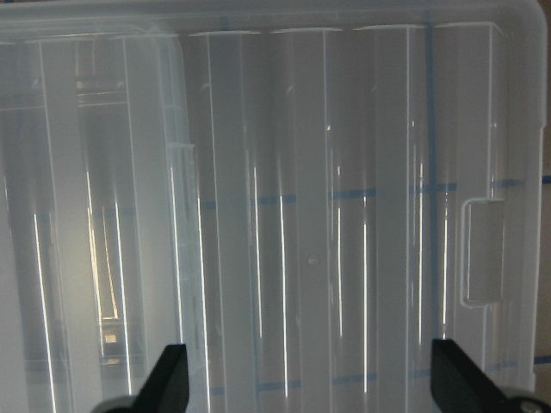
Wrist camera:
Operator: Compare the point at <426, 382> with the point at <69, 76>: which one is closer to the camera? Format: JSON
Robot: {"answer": "point at <69, 76>"}
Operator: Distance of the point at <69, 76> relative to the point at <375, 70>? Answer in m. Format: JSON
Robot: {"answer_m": 0.231}
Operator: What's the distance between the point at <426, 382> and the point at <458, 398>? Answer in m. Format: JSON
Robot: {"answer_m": 0.248}
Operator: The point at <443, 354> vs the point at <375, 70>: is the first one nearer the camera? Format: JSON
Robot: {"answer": true}
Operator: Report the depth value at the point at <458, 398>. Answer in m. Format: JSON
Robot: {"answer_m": 0.124}
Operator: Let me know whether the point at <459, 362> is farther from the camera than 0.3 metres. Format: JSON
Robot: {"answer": false}
